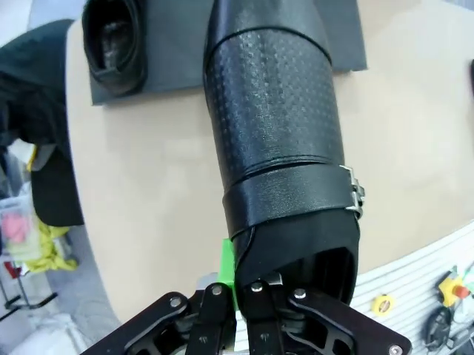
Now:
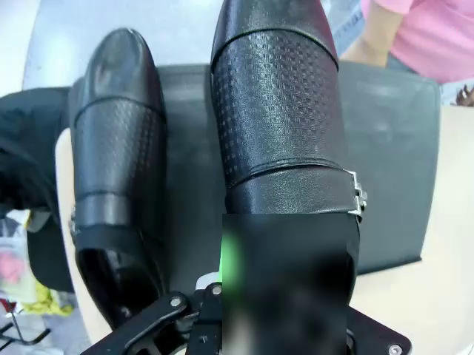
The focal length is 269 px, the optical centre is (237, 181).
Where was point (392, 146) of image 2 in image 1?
out of view
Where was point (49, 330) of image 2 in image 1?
[56, 294]
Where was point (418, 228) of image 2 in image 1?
[353, 40]
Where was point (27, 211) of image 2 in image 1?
[32, 148]
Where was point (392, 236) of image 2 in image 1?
[328, 42]
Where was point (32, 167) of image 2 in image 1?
[39, 91]
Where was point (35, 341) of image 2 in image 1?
[41, 304]
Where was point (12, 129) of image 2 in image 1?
[25, 57]
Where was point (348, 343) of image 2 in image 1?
on the gripper
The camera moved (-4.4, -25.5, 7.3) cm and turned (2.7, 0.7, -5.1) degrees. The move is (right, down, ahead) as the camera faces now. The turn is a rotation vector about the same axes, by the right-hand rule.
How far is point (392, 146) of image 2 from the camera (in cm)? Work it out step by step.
In image 1: out of view, so can't triangulate
Estimated depth ~ 27.1 cm
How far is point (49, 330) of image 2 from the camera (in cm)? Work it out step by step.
In image 1: (56, 294)
Lens distortion: too large to triangulate
Estimated depth ~ 115.3 cm
